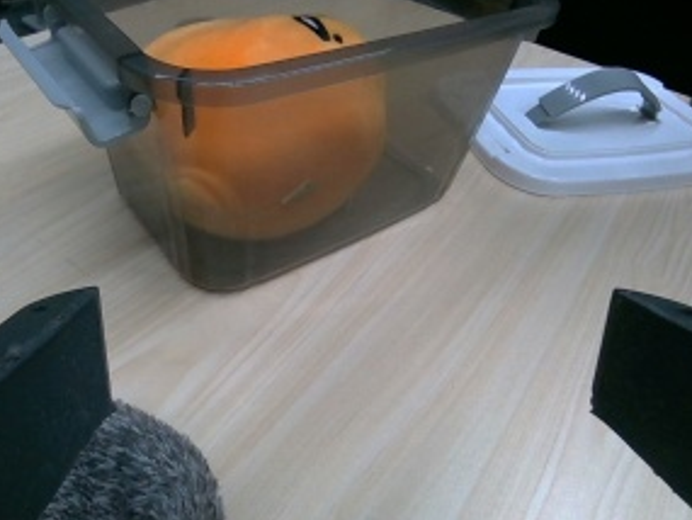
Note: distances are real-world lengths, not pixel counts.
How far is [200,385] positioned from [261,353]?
3.3cm

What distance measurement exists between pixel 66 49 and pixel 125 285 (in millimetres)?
116

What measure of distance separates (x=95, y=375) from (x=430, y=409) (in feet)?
0.626

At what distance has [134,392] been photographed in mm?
226

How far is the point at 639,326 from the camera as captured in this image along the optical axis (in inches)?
3.39

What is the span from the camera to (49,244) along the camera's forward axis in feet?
0.924

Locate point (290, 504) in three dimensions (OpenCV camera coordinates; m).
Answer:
(-0.022, 0.096, 0.204)

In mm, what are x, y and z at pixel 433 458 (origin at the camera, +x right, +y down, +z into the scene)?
(37, 85, 228)

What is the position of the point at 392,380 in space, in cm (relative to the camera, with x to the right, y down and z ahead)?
(2.1, 5.8, 25.3)

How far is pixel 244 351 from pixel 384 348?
0.070 metres

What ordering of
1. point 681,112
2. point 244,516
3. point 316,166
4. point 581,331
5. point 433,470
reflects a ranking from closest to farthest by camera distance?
1. point 244,516
2. point 433,470
3. point 316,166
4. point 581,331
5. point 681,112

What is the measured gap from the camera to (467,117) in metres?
0.306

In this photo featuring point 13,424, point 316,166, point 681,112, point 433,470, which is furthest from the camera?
point 681,112

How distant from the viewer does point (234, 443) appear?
21.8 cm

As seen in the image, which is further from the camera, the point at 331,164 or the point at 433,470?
the point at 331,164

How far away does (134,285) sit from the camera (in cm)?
27.0

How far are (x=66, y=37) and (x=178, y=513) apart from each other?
193 mm

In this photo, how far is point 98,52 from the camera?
202 millimetres

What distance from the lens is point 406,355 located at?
265mm

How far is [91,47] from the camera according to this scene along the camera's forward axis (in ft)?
0.672

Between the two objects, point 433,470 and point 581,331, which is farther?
point 581,331

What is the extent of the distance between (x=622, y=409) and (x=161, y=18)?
30.3 centimetres

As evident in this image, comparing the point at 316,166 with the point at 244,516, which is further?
the point at 316,166
